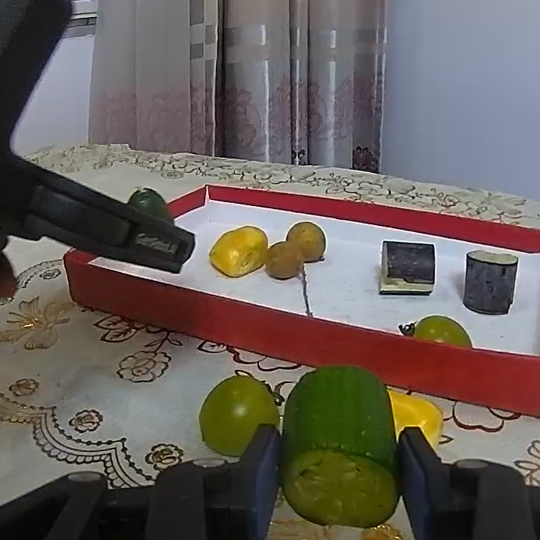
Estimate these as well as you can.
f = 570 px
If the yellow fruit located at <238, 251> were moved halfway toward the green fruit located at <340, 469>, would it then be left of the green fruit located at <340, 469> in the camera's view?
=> yes
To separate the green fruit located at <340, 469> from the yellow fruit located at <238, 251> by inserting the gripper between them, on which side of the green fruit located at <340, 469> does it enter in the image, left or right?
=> left
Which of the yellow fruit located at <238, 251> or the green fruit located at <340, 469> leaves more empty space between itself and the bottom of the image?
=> the yellow fruit
